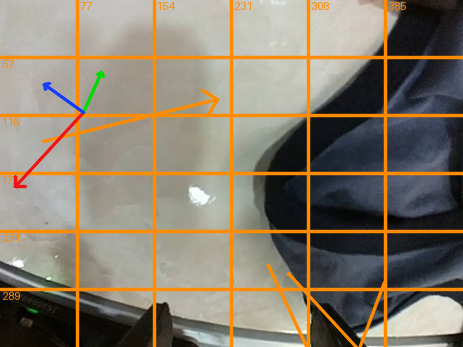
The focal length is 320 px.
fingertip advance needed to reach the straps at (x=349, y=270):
3.4 cm
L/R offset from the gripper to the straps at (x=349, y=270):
4.7 cm right
